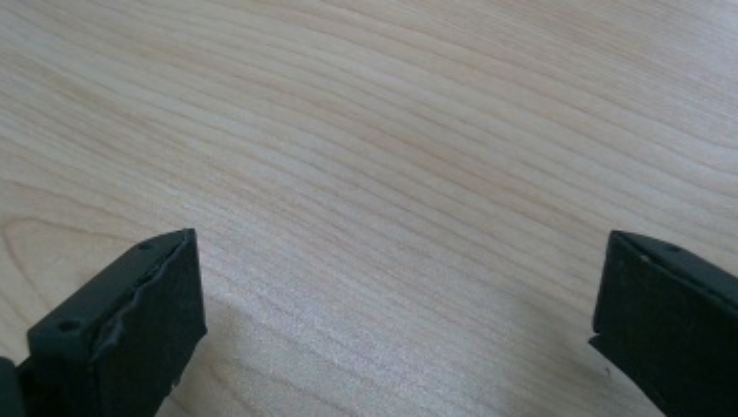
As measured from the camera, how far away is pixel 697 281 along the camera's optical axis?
6.6 centimetres

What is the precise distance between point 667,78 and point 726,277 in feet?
0.368

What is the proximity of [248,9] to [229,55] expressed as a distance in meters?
0.023

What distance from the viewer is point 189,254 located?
0.077 metres

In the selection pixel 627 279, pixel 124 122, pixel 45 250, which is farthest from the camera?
pixel 124 122

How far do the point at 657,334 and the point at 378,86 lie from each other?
0.101 meters

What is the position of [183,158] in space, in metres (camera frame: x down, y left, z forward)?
(-0.014, 0.052, 0.126)

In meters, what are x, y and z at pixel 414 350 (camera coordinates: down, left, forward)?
(0.032, -0.010, 0.103)

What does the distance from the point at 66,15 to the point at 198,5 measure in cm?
4.4

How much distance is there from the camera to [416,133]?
135mm

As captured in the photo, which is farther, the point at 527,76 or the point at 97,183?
the point at 527,76

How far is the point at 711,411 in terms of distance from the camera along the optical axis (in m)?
0.063

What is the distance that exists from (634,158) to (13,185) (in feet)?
0.568

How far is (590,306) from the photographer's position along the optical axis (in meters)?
0.111

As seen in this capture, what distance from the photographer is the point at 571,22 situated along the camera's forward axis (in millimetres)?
165

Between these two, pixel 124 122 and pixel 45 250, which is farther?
pixel 124 122

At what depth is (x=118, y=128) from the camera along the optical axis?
13.0cm

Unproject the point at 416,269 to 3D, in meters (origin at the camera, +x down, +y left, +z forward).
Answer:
(0.015, -0.012, 0.113)

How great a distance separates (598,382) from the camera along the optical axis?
0.335 ft

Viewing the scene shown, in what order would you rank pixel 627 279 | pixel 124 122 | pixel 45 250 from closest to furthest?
pixel 627 279, pixel 45 250, pixel 124 122

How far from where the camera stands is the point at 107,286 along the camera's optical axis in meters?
0.060

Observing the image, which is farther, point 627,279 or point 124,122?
point 124,122

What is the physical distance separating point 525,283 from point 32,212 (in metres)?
0.127
